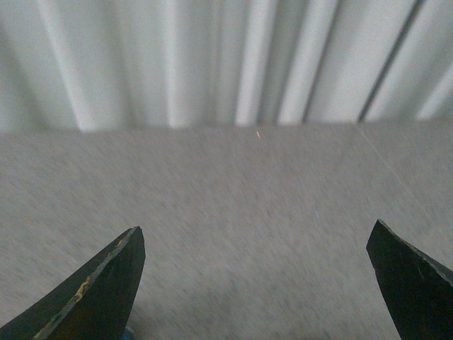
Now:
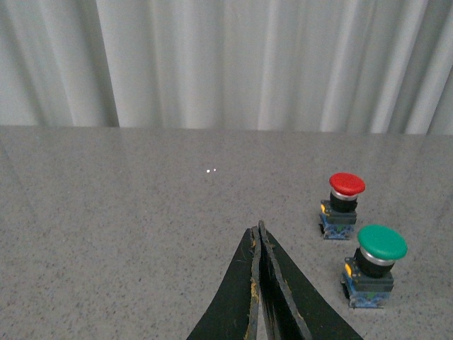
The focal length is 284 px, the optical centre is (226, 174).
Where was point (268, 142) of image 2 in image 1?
[89, 153]
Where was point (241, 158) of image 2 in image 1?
[30, 193]
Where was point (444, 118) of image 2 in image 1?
[320, 104]
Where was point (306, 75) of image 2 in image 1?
[133, 50]
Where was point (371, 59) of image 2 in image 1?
[224, 28]
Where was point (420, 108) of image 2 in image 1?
[292, 93]
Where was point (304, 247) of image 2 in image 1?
out of view
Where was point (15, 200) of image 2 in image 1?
out of view
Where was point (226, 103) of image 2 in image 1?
[22, 91]
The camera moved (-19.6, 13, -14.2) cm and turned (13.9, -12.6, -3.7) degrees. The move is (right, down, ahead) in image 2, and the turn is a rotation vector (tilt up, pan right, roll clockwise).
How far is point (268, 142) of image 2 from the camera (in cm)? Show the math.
Same point in image 1: (89, 153)
Lens distortion: small
With the camera's turn undone = (89, 153) rotated by (-13.9, 12.6, 3.7) degrees = (158, 215)
Shift in x = 158 - 268 = -110 px
Pixels from centre = 158 - 226 = -68 px
Depth = (focal length * move right - pixels from centre * move ahead) / shift = (284 * (-19.6) - (-68) * (-14.2)) / (-110) = (-5566.4 - 965.6) / (-110) = -6532 / (-110) = 59.4 cm
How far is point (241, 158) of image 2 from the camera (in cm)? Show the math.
Same point in image 1: (30, 193)
Lens distortion: small
With the camera's turn undone = (30, 193) rotated by (-13.9, 12.6, 3.7) degrees = (103, 248)
Shift in x = 103 - 241 = -138 px
Pixels from centre = 103 - 226 = -123 px
Depth = (focal length * move right - pixels from centre * move ahead) / shift = (284 * (-19.6) - (-123) * (-14.2)) / (-138) = (-5566.4 - 1746.6) / (-138) = -7313 / (-138) = 53.0 cm
